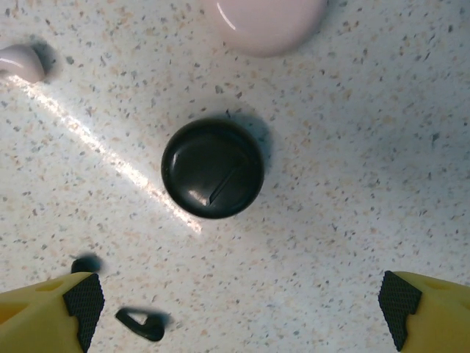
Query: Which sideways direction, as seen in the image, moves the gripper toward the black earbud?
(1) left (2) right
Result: 1
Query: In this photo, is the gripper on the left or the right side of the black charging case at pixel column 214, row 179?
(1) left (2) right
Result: 2
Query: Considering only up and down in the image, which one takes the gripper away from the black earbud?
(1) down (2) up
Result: 2
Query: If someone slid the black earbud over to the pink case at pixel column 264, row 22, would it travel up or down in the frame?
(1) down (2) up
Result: 2
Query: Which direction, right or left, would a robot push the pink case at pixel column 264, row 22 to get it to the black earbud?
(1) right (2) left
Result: 2
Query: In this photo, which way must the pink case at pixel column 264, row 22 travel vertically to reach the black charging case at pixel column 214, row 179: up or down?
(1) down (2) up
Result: 1
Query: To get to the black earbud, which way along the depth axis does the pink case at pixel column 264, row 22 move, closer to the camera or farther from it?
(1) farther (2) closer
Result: 1
